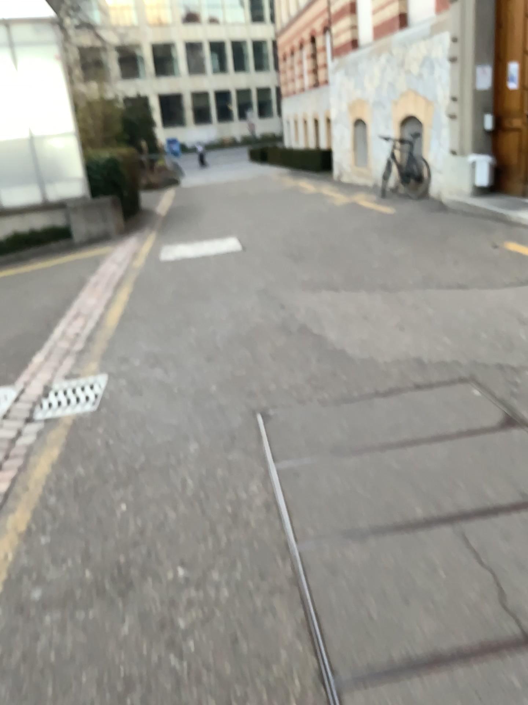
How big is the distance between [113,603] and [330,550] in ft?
2.40

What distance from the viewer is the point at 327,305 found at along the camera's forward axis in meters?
4.69

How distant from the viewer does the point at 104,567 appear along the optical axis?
208 centimetres

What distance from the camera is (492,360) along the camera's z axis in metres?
3.36

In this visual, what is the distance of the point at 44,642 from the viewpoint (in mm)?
1802

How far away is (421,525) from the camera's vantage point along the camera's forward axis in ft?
6.86

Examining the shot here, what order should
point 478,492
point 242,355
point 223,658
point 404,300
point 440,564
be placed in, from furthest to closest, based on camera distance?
point 404,300
point 242,355
point 478,492
point 440,564
point 223,658

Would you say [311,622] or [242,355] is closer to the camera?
[311,622]

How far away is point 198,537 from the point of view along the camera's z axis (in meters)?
2.18

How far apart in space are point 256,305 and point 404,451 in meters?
2.55

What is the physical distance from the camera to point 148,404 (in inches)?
132

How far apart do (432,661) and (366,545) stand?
0.48m

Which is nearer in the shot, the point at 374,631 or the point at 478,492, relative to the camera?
the point at 374,631

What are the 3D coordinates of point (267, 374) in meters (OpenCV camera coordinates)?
(0.02, 0.18, 3.56)

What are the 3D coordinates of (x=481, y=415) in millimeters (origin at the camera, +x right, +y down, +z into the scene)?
(1026, 333, 2791)

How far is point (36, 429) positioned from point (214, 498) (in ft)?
4.52

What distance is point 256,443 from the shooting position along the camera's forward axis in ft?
9.16

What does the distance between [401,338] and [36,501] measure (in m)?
2.39

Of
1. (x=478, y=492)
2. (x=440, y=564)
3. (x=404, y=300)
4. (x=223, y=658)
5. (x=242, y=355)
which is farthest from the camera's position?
(x=404, y=300)

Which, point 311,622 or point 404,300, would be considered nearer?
point 311,622

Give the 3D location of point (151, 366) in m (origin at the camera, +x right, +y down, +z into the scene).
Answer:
(-0.73, 0.14, 3.92)

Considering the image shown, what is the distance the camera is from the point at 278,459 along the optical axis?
2627mm

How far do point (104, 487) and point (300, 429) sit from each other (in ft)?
3.07
